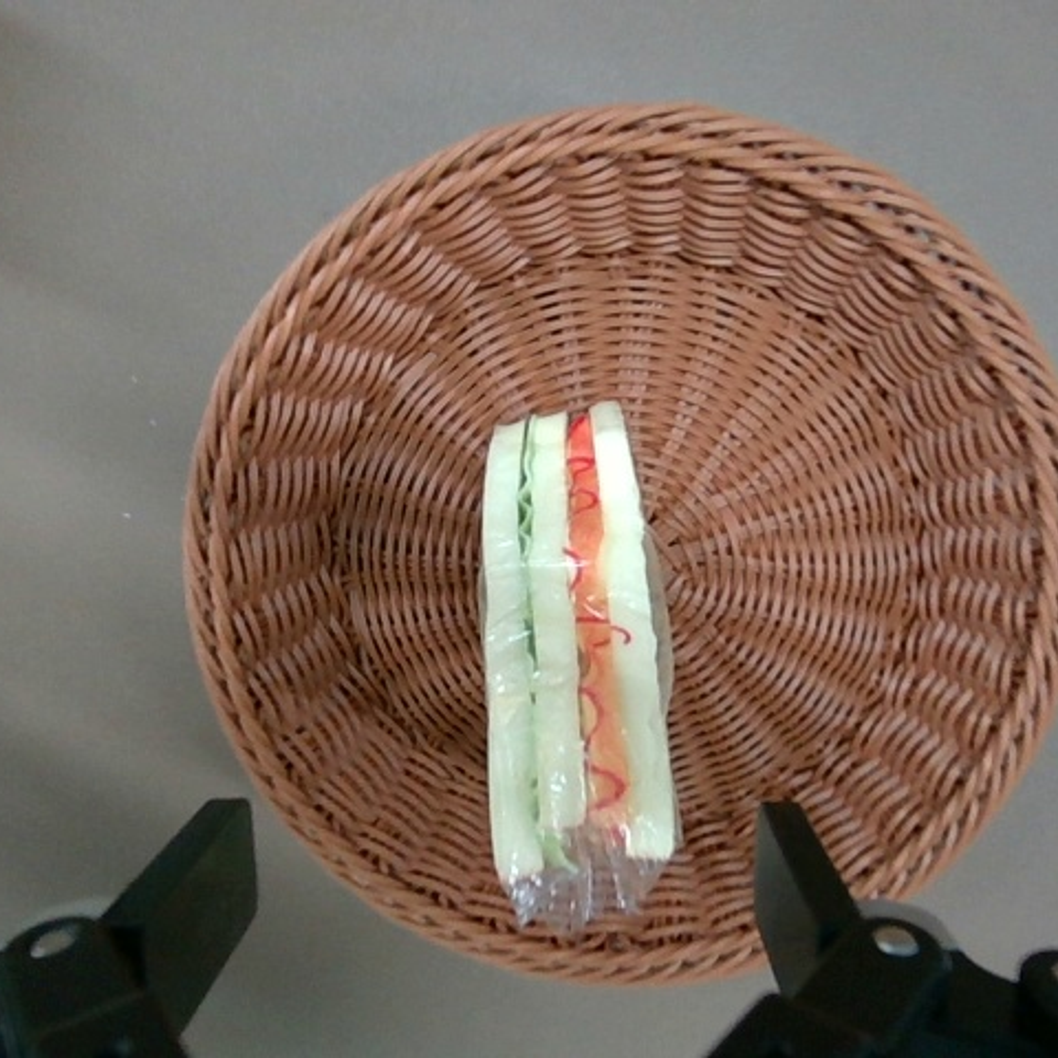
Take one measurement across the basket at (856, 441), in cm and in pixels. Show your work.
Physical size ~ 28.9 cm
Edges: (227, 724), (1043, 357)
Size in pixels = sqrt((1043 - 227)**2 + (724 - 357)**2) = 895 px
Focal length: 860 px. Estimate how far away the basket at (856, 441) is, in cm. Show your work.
Distance from the camera = focal length * physical size / size in pixels = 860 * 28.9 / 895 = 27.8 cm
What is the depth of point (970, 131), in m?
0.302
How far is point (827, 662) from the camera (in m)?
0.322
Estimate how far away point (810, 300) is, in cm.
29.5
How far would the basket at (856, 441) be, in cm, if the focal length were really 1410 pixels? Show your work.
Distance from the camera = focal length * physical size / size in pixels = 1410 * 28.9 / 895 = 45.5 cm
